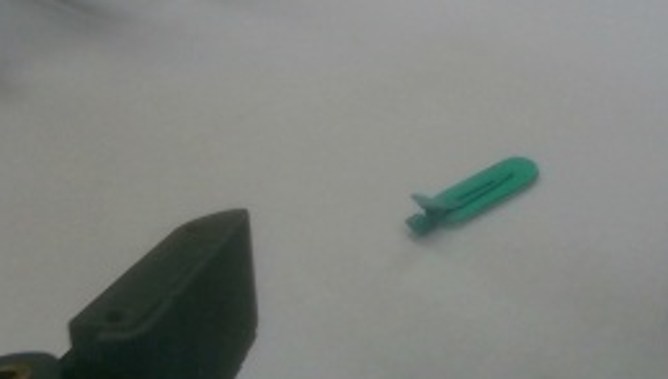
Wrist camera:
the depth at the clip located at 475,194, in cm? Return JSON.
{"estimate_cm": 20.0}

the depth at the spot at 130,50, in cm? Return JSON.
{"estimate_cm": 33.6}

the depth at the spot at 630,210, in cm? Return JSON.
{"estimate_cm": 18.5}

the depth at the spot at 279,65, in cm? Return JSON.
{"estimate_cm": 29.6}

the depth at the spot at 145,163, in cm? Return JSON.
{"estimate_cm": 25.7}

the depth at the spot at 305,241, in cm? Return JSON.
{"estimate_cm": 20.7}

